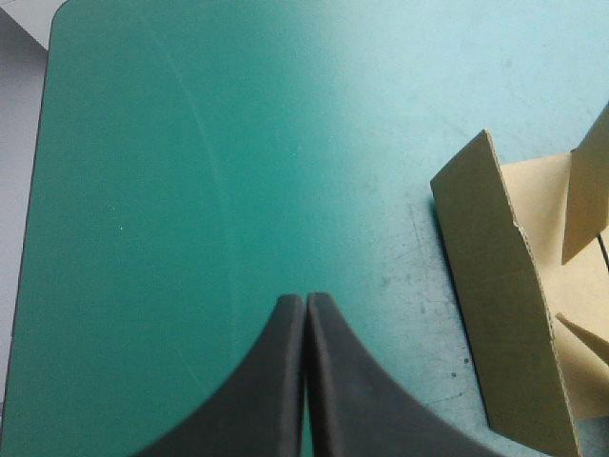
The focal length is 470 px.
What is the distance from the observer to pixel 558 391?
0.787ft

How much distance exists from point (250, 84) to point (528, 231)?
0.266 meters

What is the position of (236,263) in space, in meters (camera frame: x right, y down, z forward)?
(-0.052, 0.047, 0.379)

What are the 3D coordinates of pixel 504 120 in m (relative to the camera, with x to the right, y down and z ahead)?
(0.165, -0.068, 0.383)

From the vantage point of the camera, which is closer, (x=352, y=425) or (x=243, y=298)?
(x=352, y=425)

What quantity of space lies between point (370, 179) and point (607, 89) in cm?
20.0

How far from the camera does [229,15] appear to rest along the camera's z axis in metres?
0.467

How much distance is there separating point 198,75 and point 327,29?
5.10 inches

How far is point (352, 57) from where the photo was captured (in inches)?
16.85

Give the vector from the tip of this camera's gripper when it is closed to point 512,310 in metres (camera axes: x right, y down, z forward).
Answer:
(0.120, 0.030, 0.153)

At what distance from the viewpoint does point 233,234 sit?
1.271ft

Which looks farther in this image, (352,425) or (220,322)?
(220,322)

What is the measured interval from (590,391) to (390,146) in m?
0.221

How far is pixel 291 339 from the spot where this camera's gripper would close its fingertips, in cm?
2.8

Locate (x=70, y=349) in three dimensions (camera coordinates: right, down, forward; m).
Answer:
(-0.182, 0.116, 0.378)

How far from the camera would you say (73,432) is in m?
0.356

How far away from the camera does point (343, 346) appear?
0.294ft

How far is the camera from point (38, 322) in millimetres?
390

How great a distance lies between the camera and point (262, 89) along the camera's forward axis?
1.417ft

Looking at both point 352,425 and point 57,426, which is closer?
point 352,425

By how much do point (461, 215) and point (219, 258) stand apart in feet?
0.620

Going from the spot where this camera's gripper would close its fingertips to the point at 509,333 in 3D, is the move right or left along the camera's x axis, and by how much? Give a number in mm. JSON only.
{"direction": "right", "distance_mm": 121}

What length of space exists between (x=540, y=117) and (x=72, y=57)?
442 mm

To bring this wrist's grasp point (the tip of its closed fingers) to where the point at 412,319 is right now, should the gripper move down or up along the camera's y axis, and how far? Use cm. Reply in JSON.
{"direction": "down", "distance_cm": 5.2}

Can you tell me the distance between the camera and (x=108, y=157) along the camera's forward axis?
1.423ft
